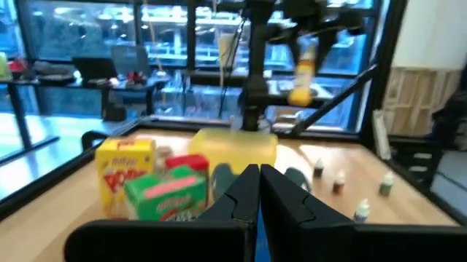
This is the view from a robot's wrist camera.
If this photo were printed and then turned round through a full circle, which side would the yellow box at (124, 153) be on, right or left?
left
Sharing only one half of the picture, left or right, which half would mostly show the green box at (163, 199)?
left
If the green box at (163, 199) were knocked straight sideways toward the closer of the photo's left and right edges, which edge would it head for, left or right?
left
